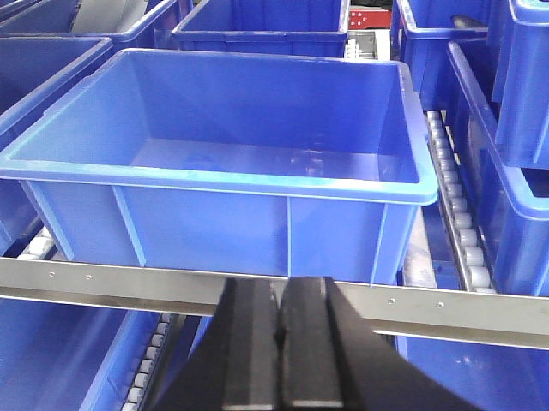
### How far is point [82, 234] from the blue box seen at [215, 223]? (Unit: centimetres)
Measured point to point, point [82, 234] and the blue box seen at [215, 223] are 17.6 centimetres apart.

### How far is the blue box seen at [215, 223] from where the picture was taken? (Unit: centimetres)
The blue box seen at [215, 223] is at a depth of 48.7 centimetres.

### Depth estimate for point [350, 391], please. (Unit: centimetres)
In camera coordinates, point [350, 391] has a depth of 7.3 centimetres.

### Need to know the nearer one: point [99, 227] or point [105, 130].
Looking at point [99, 227] and point [105, 130], the camera sits closer to point [99, 227].

